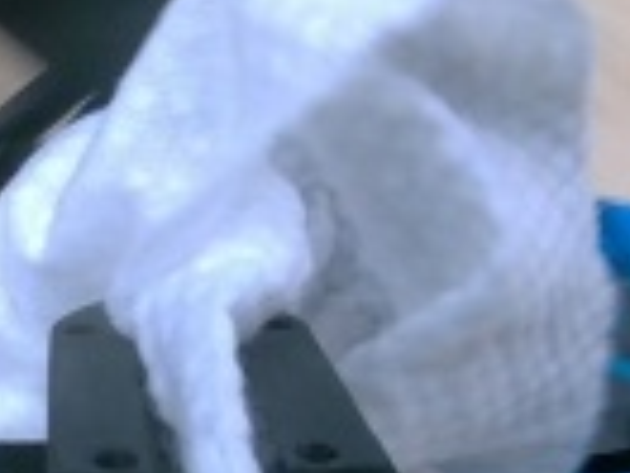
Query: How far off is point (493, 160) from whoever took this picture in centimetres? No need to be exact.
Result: 10
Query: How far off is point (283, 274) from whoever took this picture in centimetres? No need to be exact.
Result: 9
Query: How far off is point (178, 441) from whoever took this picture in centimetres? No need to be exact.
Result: 8
